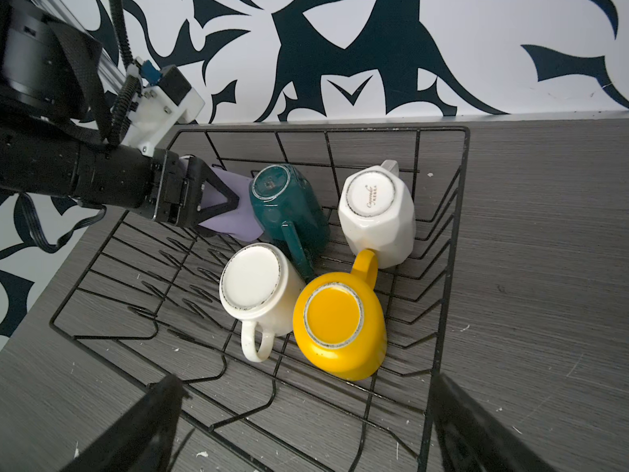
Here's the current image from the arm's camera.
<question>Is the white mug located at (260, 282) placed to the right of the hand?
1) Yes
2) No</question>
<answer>2</answer>
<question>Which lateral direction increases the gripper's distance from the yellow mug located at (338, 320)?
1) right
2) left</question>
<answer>2</answer>
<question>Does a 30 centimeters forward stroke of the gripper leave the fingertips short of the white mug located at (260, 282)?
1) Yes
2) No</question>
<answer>2</answer>
